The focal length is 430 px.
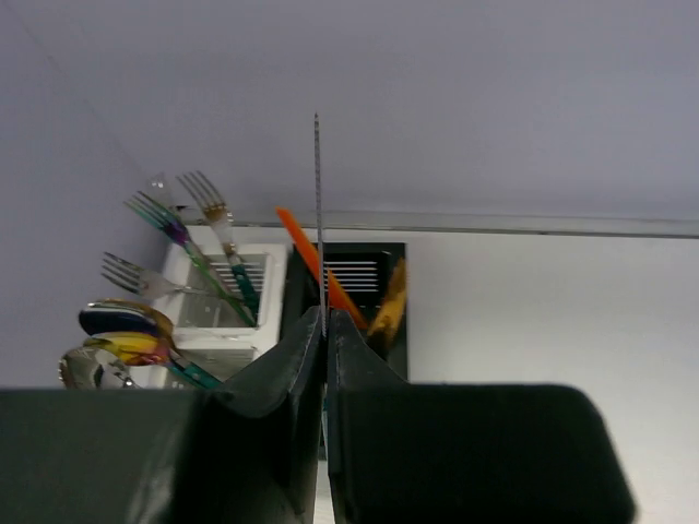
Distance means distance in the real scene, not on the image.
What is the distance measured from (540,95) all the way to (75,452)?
1.490ft

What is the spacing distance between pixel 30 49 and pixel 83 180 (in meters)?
0.128

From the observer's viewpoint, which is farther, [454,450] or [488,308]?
[488,308]

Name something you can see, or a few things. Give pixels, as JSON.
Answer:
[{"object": "thin knife", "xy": [319, 218]}]

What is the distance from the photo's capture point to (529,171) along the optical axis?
484 millimetres

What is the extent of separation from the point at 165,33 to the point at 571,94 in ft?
1.231

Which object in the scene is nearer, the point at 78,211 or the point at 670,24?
the point at 670,24

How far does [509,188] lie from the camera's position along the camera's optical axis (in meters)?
0.511

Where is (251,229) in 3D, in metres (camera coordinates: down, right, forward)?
(-0.052, -0.126, 0.575)

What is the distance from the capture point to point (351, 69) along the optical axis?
39.3 centimetres

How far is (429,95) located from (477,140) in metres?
0.079

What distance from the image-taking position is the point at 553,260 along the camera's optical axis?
1.677ft

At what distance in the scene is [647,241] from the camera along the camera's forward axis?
50.9cm

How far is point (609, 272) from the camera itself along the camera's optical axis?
497 millimetres

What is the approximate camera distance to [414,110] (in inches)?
16.84

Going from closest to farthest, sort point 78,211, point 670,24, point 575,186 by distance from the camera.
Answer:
point 670,24, point 78,211, point 575,186

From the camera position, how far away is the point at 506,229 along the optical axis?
53.8cm

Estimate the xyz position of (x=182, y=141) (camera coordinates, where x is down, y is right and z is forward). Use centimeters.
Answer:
(-14.9, -19.0, 49.6)
